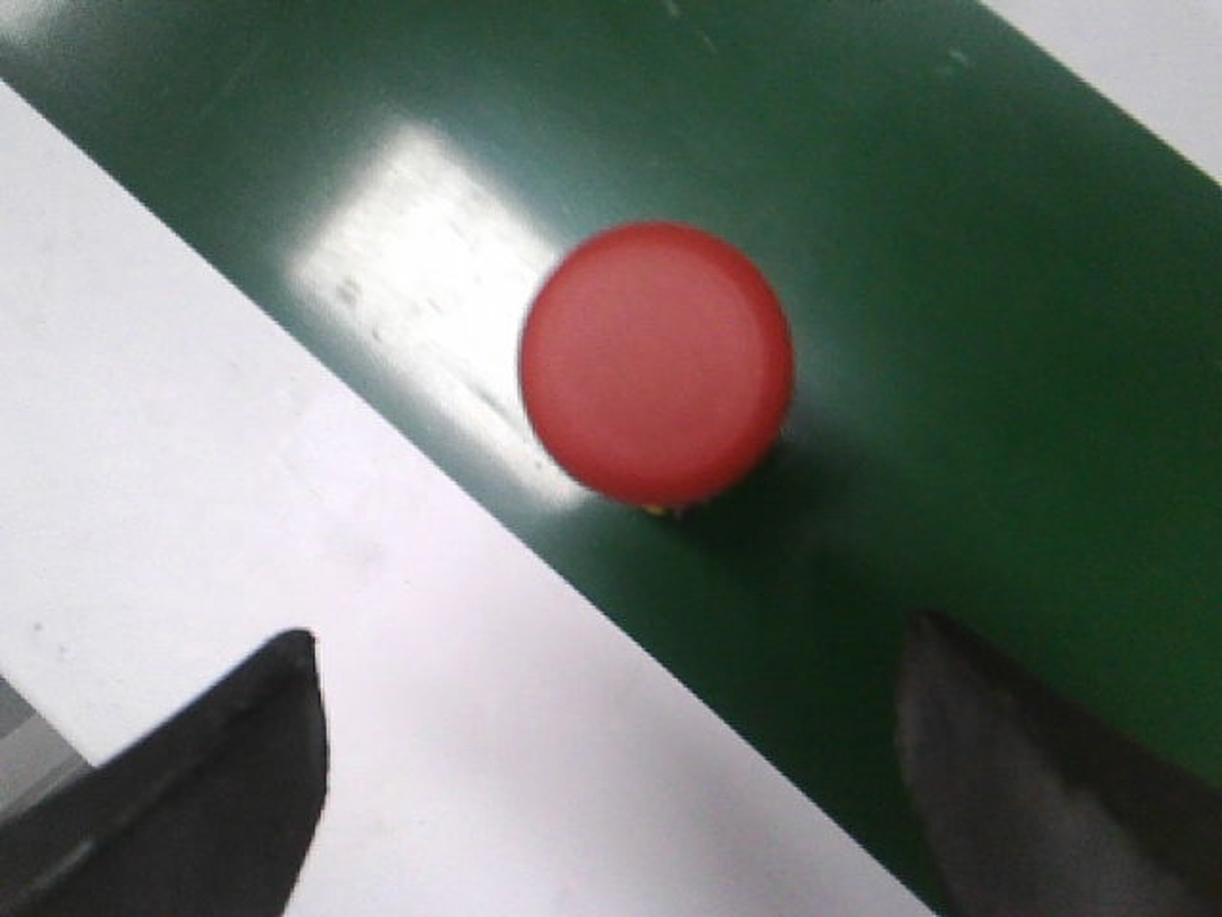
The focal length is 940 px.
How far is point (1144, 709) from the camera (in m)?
0.188
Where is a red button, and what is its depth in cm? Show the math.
Position in the image: (655, 367)
Endpoints: (596, 487), (719, 241)
Size in the image = sqrt((719 - 596)^2 + (487 - 241)^2) = 275 px
Real size ≈ 2.9 cm
Distance from the camera = focal length * real size / size in the image = 940 * 2.9 / 275 = 9.9 cm
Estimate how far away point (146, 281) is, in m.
0.289
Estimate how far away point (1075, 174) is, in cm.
19.1
